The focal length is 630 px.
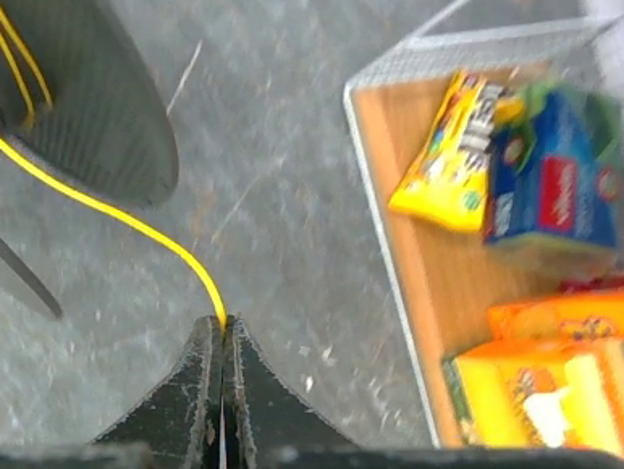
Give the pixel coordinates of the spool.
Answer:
[23,31]

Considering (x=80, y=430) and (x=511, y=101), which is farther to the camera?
(x=511, y=101)

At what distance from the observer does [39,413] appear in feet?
1.226

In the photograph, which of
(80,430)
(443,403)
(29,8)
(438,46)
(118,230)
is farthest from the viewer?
(443,403)

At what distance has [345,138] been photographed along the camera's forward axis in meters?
0.492

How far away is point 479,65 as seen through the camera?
0.514 meters

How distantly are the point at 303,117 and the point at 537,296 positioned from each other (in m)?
0.228

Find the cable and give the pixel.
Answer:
[104,206]

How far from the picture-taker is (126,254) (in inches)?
16.17

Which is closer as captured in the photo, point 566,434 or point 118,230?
point 566,434

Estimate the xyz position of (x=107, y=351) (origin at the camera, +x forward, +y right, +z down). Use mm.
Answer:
(396, -133, 76)

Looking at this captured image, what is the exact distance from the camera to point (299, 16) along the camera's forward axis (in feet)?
1.612

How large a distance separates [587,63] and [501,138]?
11.3 centimetres

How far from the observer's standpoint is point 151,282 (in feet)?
1.361

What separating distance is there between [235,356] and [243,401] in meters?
0.025

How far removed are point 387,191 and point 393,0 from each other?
0.532ft

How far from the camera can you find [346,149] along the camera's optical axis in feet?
1.611

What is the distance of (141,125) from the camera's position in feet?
0.671

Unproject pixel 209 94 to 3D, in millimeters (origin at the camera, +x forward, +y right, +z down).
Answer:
(452, -74, -100)
